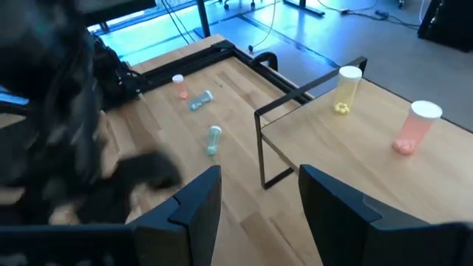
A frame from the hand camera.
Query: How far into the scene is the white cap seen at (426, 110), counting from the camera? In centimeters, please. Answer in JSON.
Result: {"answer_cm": 23.6}
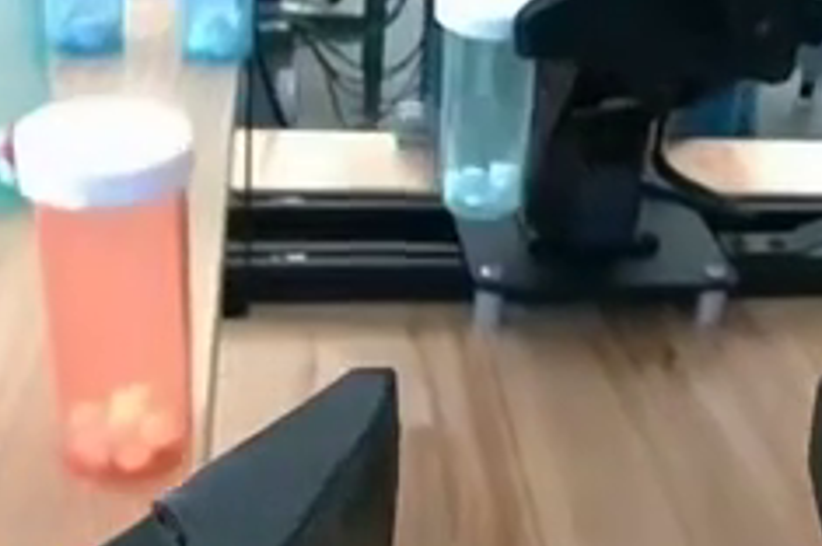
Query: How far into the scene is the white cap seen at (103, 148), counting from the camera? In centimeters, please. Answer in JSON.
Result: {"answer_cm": 16.9}
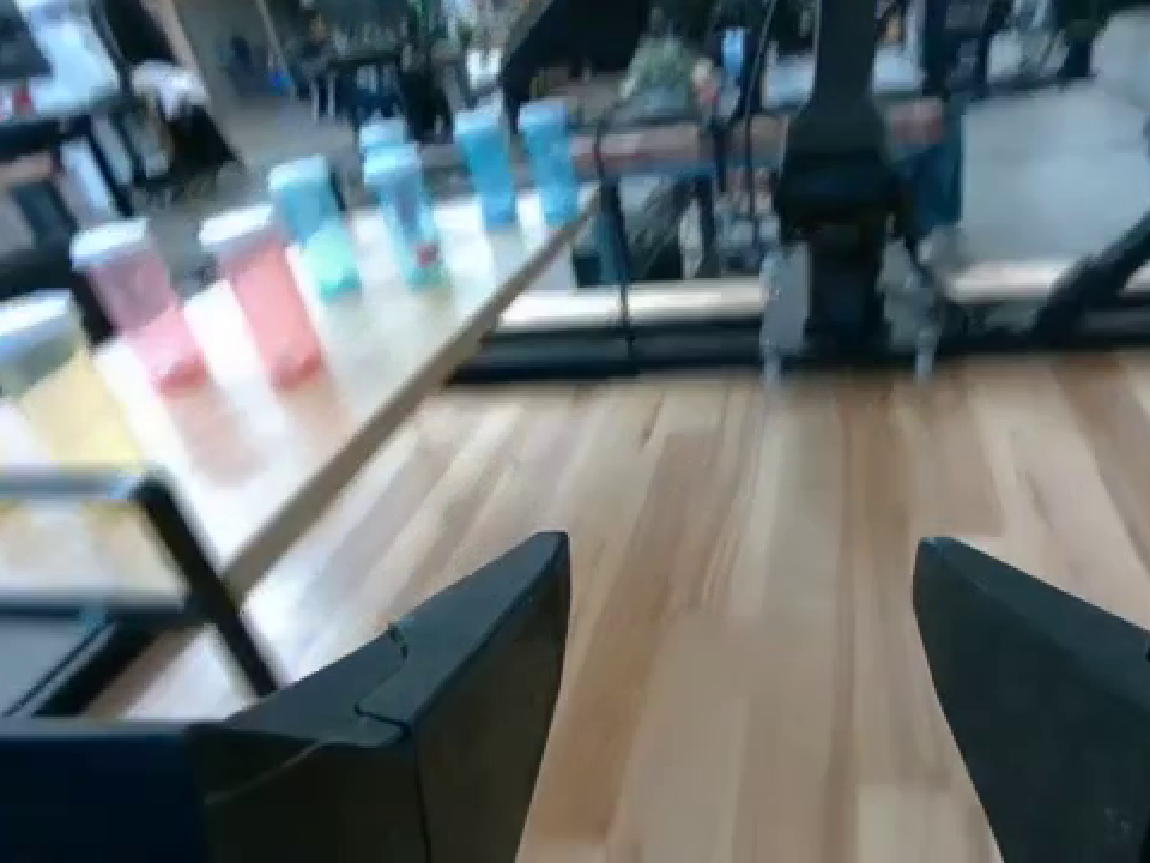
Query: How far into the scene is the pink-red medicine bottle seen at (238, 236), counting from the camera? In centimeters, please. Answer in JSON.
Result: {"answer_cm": 27.7}
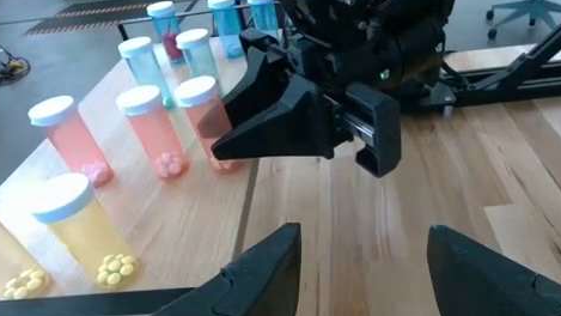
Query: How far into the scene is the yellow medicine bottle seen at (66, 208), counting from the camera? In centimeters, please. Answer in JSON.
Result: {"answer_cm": 16.9}
